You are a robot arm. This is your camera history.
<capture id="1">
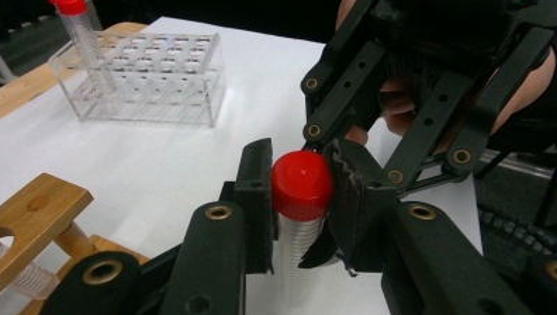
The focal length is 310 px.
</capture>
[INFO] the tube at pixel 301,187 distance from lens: 8.3 cm
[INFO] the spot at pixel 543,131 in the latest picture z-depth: 22.8 cm
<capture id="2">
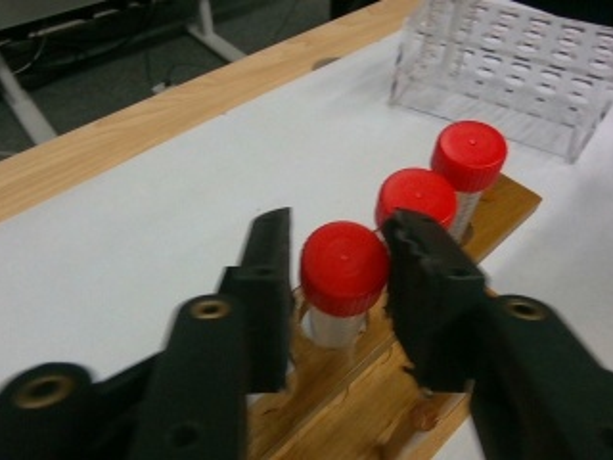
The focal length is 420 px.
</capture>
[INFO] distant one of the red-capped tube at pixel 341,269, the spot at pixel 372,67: the spot at pixel 372,67
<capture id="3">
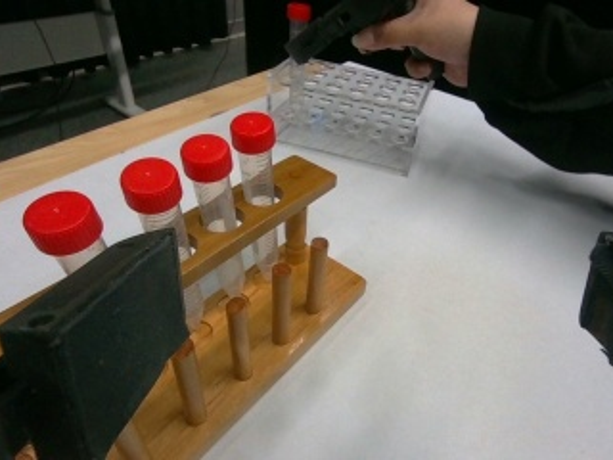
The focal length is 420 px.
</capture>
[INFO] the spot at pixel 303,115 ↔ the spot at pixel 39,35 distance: 149.8 cm
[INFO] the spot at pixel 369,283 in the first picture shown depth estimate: 22.1 cm
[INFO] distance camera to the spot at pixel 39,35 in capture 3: 148.9 cm
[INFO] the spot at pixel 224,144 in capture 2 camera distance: 32.9 cm
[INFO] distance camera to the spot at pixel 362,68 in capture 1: 13.6 cm
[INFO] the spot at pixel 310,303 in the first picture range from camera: 21.0 cm
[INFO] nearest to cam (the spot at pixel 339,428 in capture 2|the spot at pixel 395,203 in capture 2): the spot at pixel 395,203 in capture 2
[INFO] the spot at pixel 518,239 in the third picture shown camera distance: 34.6 cm
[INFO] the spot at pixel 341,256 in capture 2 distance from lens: 8.4 cm
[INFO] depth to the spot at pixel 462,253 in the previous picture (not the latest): 7.7 cm
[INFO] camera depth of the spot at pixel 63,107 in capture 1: 35.6 cm
